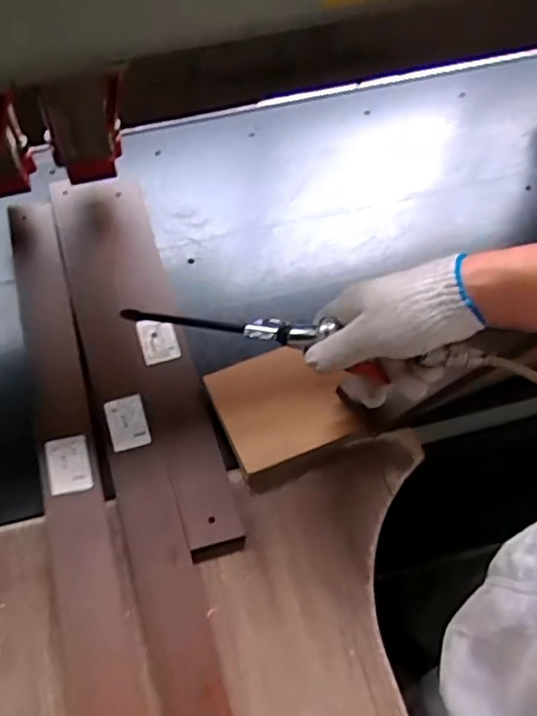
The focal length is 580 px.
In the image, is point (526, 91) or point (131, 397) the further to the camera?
point (526, 91)

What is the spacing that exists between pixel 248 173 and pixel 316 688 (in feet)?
2.050

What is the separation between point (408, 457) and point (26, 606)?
424mm

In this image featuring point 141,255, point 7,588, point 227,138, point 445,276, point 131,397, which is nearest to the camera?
point 445,276

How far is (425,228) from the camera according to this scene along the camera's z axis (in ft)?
2.591

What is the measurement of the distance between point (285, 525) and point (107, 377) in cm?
25.7

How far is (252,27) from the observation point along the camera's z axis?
532mm

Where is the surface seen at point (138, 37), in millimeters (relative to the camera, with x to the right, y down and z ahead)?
(-115, -272, 517)

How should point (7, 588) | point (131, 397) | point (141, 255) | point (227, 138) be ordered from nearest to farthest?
point (7, 588), point (131, 397), point (141, 255), point (227, 138)

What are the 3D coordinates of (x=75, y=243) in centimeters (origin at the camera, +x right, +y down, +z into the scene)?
(-24.7, -14.2, 72.5)

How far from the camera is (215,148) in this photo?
0.825m

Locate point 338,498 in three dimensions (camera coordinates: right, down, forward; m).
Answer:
(0.070, 0.149, 0.607)

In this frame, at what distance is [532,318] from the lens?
440 millimetres

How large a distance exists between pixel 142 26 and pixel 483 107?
1.828 feet

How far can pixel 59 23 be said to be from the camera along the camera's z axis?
50.4cm

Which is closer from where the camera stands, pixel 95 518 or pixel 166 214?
pixel 95 518

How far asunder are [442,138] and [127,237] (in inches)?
17.61

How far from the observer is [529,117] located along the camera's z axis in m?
0.890

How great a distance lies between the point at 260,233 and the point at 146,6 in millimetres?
321

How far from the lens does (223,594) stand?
1.793ft

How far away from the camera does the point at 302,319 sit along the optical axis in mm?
734

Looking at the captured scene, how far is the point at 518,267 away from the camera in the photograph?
0.425 meters

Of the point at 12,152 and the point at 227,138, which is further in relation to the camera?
the point at 227,138
